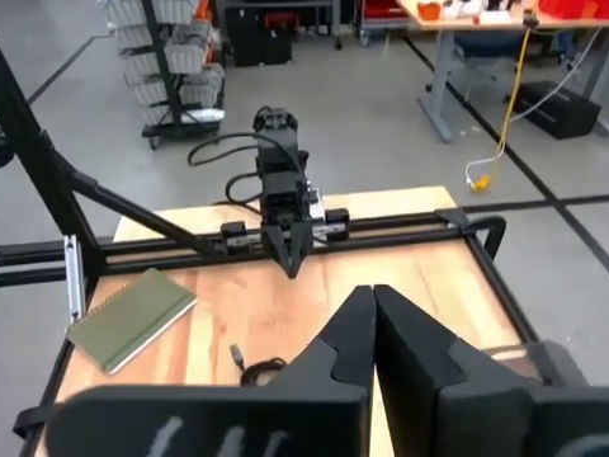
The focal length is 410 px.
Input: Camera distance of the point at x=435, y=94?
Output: Roughly 2.876 metres.
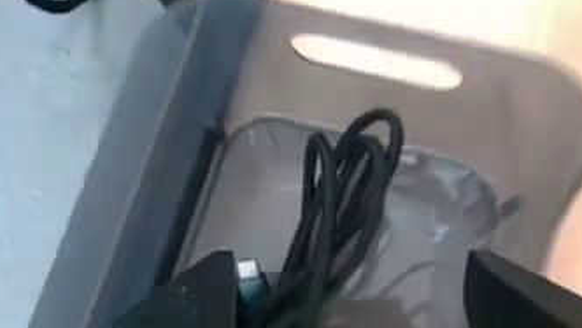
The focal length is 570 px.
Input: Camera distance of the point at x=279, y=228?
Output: Roughly 0.210 metres.
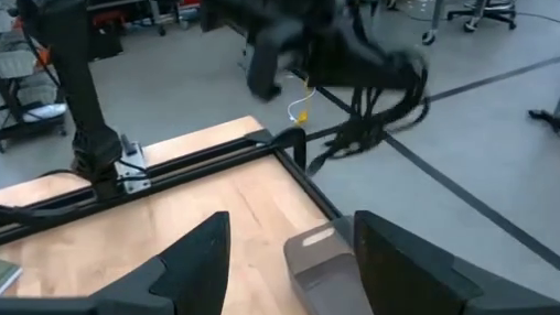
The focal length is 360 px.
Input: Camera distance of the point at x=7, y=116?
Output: Roughly 2.349 metres.
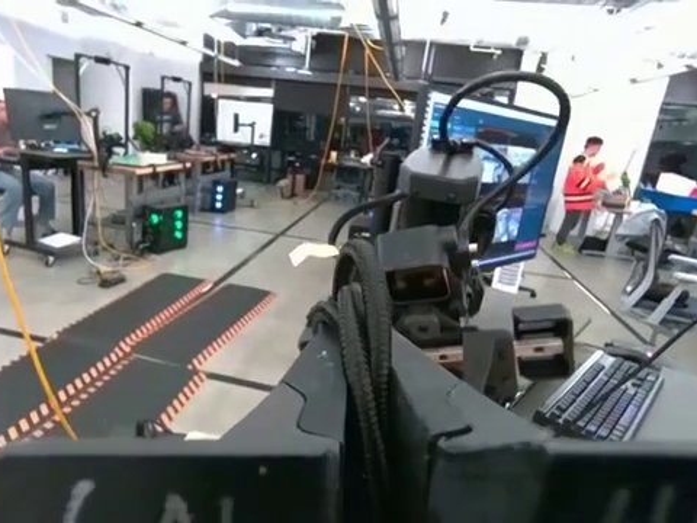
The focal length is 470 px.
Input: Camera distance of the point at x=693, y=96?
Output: Roughly 5.634 metres.
